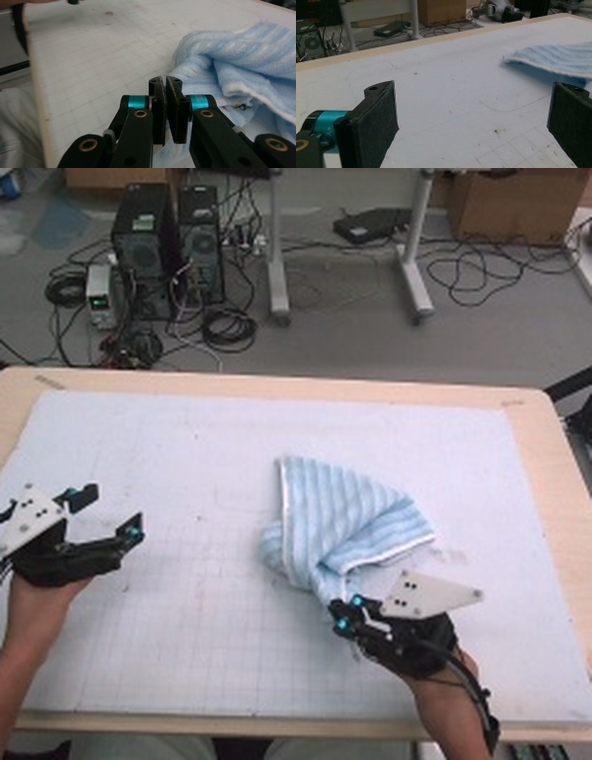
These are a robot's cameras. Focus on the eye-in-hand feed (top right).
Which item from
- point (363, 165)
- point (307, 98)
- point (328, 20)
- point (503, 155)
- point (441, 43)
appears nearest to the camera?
point (363, 165)

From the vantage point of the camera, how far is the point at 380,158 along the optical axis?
0.082 m

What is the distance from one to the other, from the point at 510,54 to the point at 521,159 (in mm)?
215

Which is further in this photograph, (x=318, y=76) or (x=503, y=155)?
(x=318, y=76)

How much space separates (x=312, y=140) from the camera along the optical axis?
0.063m

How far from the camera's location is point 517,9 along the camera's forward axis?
2.390 meters

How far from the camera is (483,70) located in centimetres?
33.1

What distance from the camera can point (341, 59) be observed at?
37.2 cm

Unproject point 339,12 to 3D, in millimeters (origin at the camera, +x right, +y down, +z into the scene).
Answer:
(-1074, -734, 2214)

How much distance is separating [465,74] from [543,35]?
25.3 centimetres

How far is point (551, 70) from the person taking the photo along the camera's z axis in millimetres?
297

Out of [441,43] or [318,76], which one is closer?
[318,76]

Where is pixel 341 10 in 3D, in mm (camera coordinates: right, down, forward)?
(-751, -543, 1593)

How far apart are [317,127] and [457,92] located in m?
0.214

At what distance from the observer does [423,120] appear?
0.782ft

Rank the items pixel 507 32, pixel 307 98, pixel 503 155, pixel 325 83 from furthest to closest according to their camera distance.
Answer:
pixel 507 32 → pixel 325 83 → pixel 307 98 → pixel 503 155

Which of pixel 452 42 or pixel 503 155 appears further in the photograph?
pixel 452 42

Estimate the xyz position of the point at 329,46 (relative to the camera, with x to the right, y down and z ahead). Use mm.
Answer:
(-982, -329, 1871)

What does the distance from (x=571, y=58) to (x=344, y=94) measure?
1.077 ft

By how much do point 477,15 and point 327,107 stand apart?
2.478 meters

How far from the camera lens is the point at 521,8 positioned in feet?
9.298

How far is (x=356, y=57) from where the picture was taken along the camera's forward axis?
1.220ft

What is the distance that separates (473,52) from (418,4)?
218.7cm
